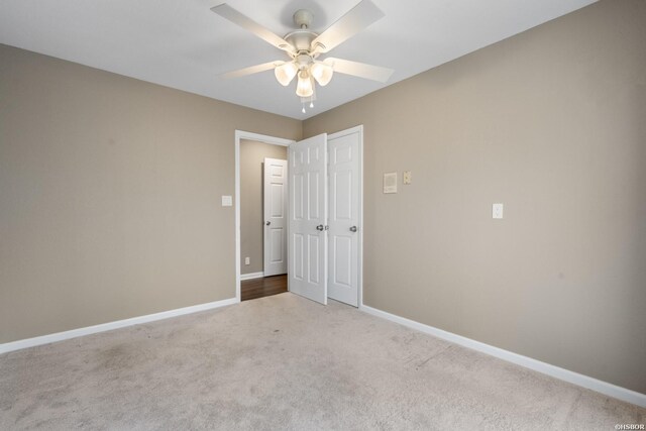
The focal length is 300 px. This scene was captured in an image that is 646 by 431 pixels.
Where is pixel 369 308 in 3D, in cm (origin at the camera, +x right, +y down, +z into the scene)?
(53, 106, 339)

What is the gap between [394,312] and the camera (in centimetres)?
314

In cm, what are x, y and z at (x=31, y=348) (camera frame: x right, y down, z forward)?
(-241, 110, 247)

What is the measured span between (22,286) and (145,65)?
7.09ft

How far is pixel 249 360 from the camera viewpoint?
231 centimetres

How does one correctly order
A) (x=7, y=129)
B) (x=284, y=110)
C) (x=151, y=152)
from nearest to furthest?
(x=7, y=129)
(x=151, y=152)
(x=284, y=110)

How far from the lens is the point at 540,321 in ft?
7.09

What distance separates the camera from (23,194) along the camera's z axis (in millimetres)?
2467

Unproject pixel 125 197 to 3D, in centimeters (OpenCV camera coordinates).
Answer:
(-196, -18, 296)

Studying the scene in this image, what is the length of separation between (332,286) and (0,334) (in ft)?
10.1

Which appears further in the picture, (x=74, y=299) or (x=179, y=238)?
(x=179, y=238)

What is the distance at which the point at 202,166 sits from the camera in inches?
136

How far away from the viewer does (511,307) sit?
230cm

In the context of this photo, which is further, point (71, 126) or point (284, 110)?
point (284, 110)

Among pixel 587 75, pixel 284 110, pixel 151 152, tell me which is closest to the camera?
pixel 587 75

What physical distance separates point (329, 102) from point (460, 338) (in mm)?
2885

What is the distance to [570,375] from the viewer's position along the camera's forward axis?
2.02 metres

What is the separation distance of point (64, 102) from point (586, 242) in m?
4.25

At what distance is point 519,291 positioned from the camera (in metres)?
2.26

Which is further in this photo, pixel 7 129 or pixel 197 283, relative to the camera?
pixel 197 283

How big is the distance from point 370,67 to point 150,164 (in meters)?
2.46

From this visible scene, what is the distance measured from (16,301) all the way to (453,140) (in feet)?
12.9

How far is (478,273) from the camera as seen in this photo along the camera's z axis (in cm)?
248
